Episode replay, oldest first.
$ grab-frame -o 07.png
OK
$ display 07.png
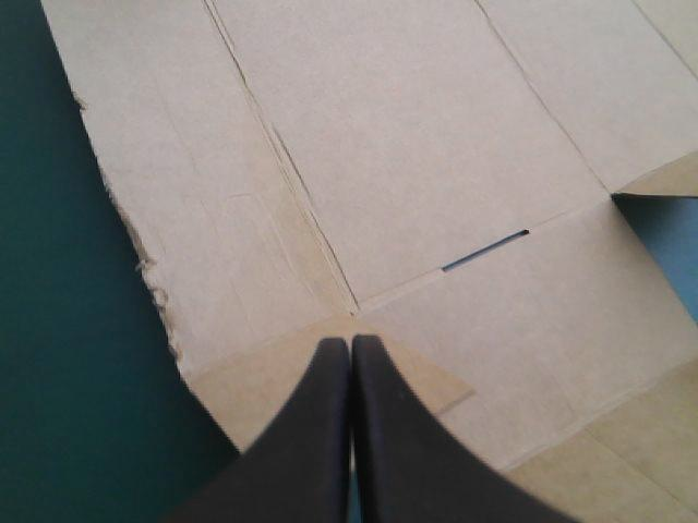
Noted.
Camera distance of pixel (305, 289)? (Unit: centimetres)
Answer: Somewhere near 30.3cm.
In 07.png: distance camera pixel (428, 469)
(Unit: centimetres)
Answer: It's 6.9cm away.
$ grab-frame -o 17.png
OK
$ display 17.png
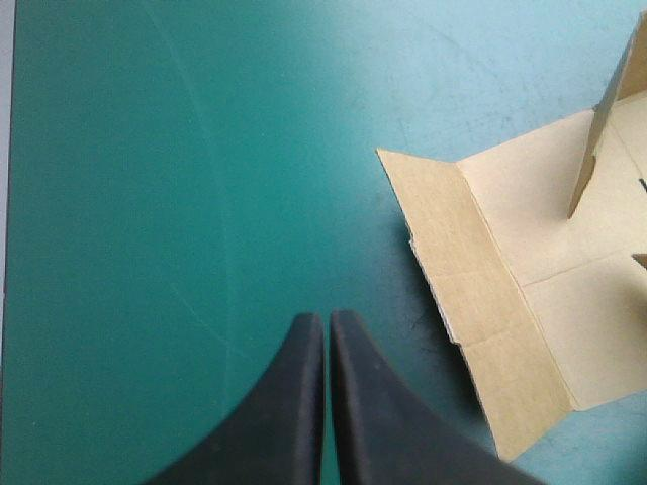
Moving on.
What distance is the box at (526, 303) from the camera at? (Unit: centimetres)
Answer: It's about 32.3cm away.
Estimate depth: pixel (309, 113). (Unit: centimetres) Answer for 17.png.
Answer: That's 40.2cm.
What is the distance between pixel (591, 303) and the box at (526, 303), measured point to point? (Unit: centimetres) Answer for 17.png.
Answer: Just about 4.1cm.
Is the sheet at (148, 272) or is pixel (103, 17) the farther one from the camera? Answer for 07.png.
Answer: That would be pixel (103, 17).
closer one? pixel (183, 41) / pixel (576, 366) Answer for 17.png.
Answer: The closer one is pixel (576, 366).
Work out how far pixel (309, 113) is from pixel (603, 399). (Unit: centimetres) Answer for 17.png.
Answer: It comes to 28.1cm.
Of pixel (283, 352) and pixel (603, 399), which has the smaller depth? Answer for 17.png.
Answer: Pixel (283, 352) is closer.
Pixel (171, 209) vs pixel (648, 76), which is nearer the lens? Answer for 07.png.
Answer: Pixel (171, 209).
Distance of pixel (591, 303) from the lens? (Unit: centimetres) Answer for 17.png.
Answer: That's 32.1cm.
